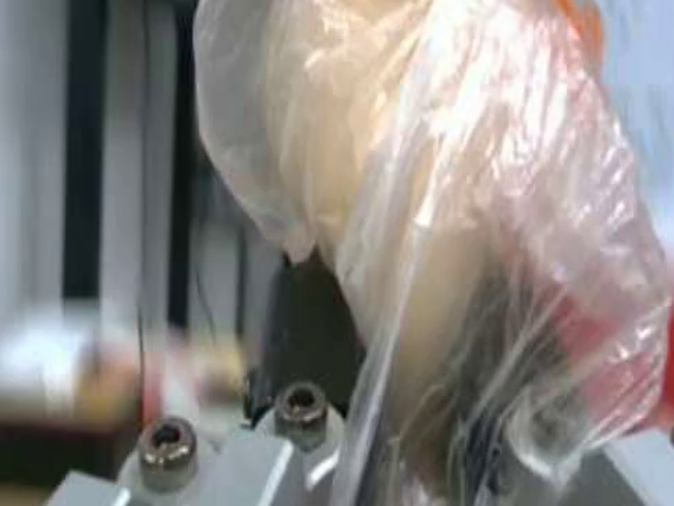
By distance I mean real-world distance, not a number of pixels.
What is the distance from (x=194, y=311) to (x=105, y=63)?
2.055 feet

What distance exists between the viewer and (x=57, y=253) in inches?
35.59

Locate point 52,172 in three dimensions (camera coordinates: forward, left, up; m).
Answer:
(0.878, 0.373, 0.080)

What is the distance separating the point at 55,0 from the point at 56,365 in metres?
0.38

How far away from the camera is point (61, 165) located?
2.946ft

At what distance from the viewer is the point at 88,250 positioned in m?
0.87

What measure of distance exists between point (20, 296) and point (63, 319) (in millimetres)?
111

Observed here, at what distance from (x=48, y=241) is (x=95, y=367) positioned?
251 mm

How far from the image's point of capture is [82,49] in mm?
821

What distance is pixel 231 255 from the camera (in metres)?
1.80

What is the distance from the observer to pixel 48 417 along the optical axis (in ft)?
2.10

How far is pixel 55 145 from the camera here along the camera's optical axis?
879 millimetres

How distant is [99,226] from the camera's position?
2.840 ft

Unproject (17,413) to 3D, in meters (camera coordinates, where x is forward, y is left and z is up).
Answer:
(0.639, 0.303, -0.113)
